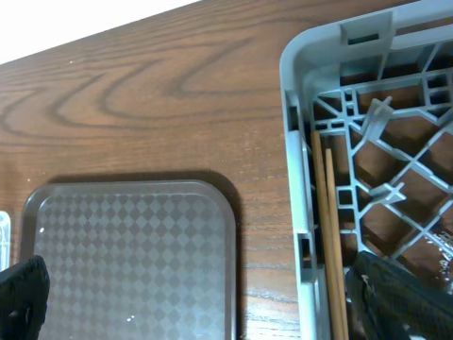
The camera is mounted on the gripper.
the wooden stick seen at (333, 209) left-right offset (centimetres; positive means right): 11.7
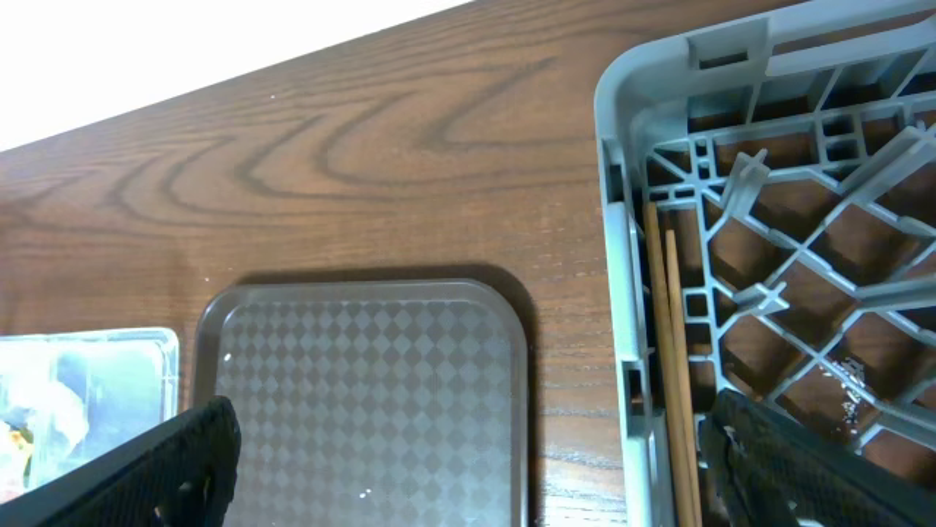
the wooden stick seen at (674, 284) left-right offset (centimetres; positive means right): 11.5
